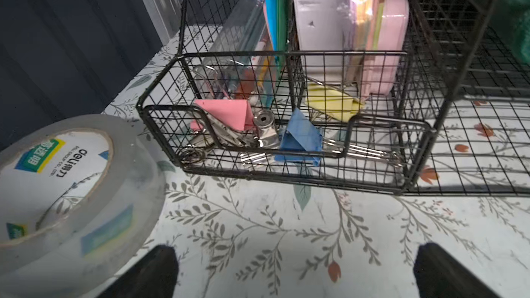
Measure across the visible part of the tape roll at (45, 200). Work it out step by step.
Actual span ~ 11.7 cm
Opposite edges: (3, 150), (91, 291)
Span in pixels = sqrt((91 - 3)**2 + (291 - 150)**2) = 166 px
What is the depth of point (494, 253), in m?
0.16
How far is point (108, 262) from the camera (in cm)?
16.3
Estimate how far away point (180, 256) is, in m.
0.17
